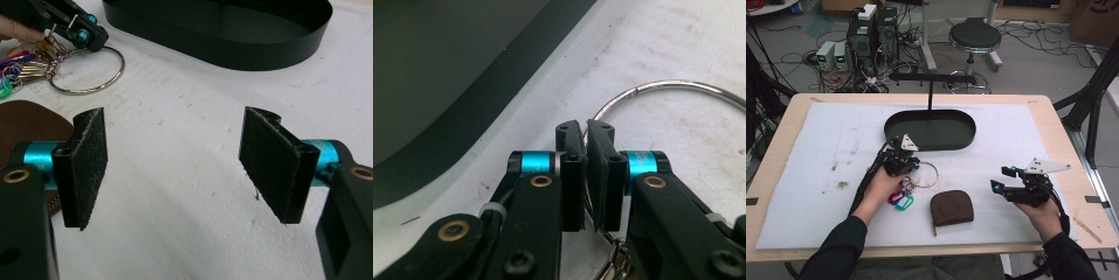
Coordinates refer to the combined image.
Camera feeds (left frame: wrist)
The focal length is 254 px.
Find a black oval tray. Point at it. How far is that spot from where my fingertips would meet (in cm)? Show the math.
Where the fingertips would meet: pixel (173, 159), depth ≈ 11.2 cm
Black oval tray: pixel (233, 49), depth ≈ 23.7 cm
Ahead = object depth - fingertip depth = 23.7 - 11.2 = 12.5 cm
Right of the fingertips ≈ 6.7 cm
Down from the fingertips ≈ -9.4 cm
Distance = √(ahead² + right² + down²) = √(12.5² + 6.7² + (-9.4)²) = 17.0 cm
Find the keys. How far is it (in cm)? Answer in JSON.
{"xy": [18, 67], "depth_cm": 27.7}
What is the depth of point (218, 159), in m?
0.184
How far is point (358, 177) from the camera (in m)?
0.068
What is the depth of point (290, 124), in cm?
19.8
